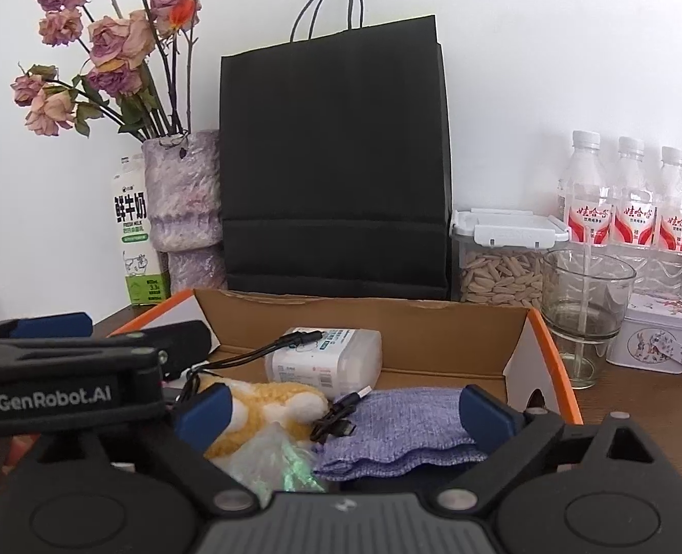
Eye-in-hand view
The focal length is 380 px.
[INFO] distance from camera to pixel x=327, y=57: 33.7 cm
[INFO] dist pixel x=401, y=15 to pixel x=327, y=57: 14.1 cm
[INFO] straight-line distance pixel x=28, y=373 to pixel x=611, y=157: 49.1 cm
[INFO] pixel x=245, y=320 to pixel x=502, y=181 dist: 32.7 cm
